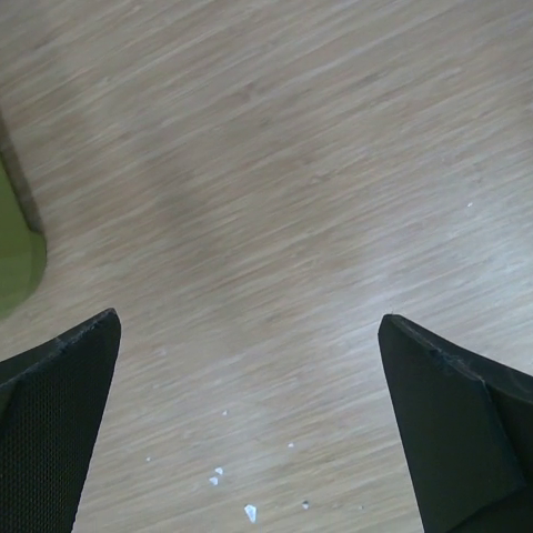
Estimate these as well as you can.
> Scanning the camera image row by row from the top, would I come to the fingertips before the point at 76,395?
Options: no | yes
yes
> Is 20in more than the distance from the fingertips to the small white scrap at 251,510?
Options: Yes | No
Yes
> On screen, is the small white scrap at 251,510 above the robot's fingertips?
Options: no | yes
no
